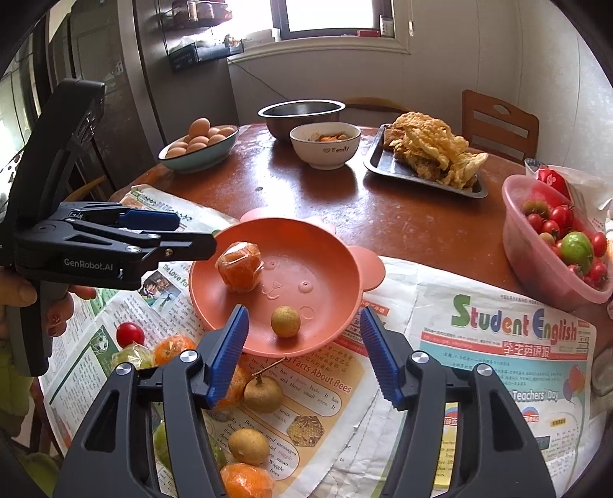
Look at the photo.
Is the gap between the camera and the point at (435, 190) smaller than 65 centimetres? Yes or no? Yes.
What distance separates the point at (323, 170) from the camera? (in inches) About 14.4 inches from the camera.
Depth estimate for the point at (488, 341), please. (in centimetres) Close to 14.6 centimetres.
